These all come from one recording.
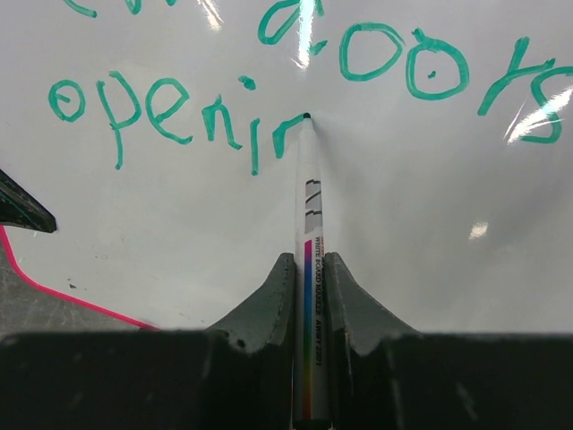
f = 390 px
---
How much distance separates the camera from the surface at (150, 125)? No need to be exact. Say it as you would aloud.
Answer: twenty centimetres
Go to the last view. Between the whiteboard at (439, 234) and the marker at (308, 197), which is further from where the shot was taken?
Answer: the whiteboard
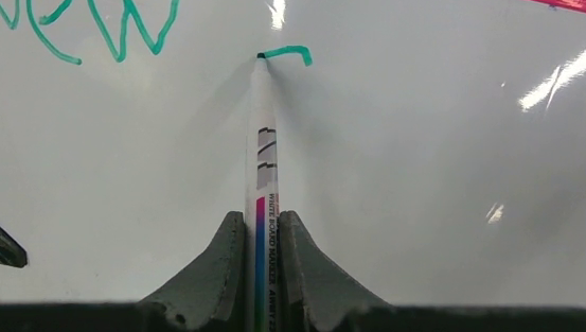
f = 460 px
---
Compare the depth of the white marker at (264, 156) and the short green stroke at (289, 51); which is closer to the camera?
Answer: the white marker
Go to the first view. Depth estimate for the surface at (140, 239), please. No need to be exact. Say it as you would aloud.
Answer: twenty-five centimetres
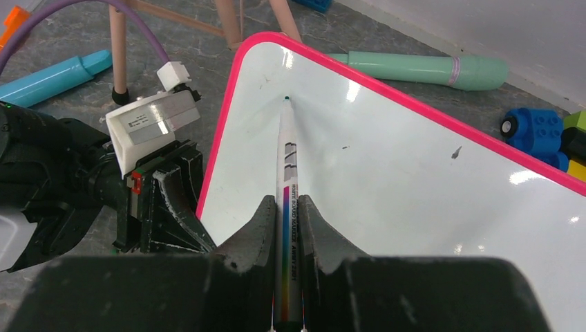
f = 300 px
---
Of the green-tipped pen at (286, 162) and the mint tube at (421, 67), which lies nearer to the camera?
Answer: the green-tipped pen
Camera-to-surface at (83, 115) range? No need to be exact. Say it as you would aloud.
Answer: forty centimetres
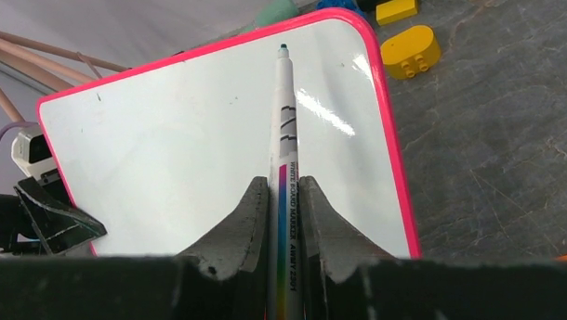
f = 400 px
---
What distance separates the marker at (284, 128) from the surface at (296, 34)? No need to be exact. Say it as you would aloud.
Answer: ten centimetres
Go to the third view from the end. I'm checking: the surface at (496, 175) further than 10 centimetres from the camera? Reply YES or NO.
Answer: YES
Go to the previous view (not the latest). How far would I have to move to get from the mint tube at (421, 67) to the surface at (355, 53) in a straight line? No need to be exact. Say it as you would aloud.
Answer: nine centimetres
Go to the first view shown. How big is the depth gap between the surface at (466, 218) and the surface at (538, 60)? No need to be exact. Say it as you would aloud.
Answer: four centimetres
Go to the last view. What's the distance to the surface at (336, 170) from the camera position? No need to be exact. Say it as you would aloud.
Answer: twenty-five centimetres
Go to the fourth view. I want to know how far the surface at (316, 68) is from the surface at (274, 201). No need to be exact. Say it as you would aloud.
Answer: thirteen centimetres
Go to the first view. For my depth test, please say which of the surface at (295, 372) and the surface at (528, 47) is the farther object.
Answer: the surface at (528, 47)
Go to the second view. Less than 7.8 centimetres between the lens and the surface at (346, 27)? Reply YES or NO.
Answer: NO
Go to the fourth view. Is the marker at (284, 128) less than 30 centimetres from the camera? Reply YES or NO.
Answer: YES
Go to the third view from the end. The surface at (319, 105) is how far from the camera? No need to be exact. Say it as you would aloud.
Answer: nineteen centimetres
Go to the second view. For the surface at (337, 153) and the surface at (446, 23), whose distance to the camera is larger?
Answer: the surface at (337, 153)
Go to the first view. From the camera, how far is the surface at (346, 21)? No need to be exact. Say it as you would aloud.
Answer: fifteen centimetres
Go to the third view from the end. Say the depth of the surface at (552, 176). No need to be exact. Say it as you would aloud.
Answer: eighteen centimetres
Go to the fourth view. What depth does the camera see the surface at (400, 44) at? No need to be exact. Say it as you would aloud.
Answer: forty-four centimetres
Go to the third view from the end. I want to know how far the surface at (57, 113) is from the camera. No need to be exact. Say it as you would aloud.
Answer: twenty-two centimetres
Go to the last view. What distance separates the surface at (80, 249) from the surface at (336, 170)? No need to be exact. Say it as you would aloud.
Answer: thirty-nine centimetres
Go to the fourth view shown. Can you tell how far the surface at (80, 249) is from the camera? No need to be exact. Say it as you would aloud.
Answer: fifty centimetres
